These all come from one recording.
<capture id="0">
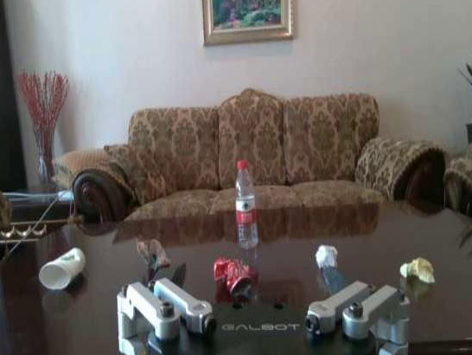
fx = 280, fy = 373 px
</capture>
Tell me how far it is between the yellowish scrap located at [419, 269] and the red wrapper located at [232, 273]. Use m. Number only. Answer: 0.45
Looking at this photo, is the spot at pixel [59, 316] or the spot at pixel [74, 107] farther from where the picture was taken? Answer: spot at pixel [74, 107]
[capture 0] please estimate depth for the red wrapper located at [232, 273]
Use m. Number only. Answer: 0.66
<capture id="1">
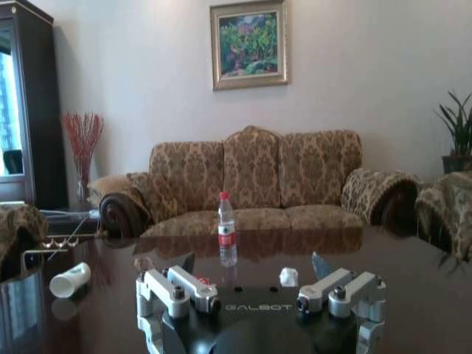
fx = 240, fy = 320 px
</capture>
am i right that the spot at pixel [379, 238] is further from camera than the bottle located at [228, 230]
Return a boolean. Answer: True
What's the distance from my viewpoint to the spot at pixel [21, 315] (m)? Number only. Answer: 0.67
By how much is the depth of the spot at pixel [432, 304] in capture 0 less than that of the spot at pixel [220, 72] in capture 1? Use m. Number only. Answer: 2.01
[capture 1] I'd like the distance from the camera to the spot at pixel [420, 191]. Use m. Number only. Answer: 1.55
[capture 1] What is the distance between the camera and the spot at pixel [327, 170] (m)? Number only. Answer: 2.18
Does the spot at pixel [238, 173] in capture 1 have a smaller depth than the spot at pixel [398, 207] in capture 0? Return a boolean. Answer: False
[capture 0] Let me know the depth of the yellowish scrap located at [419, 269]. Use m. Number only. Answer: 0.68
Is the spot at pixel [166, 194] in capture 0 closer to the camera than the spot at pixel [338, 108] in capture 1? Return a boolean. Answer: True
